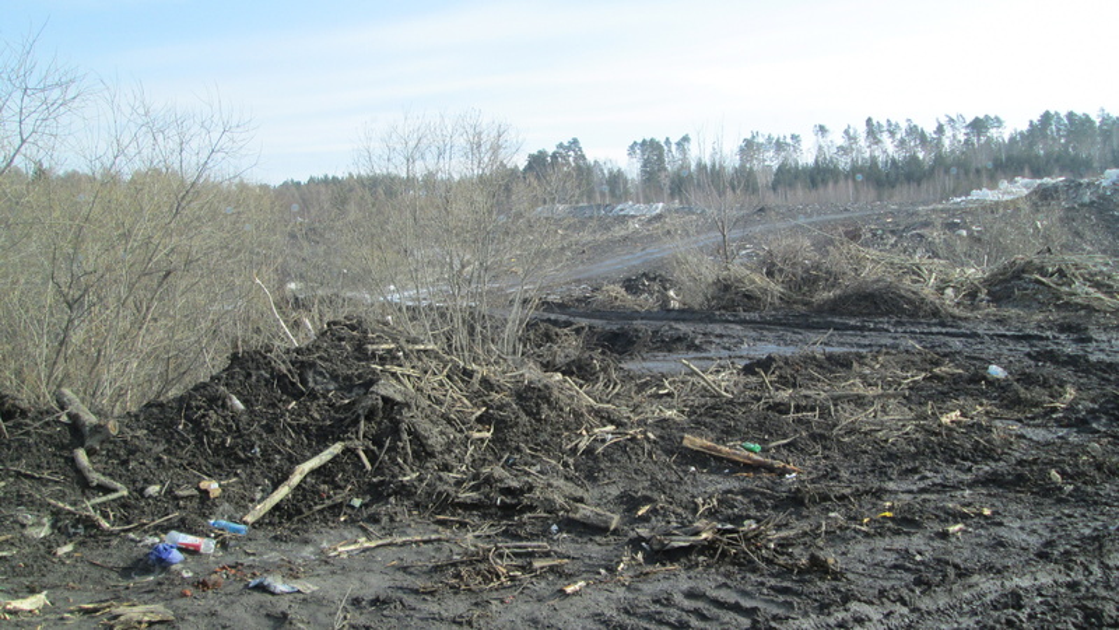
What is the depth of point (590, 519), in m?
5.082
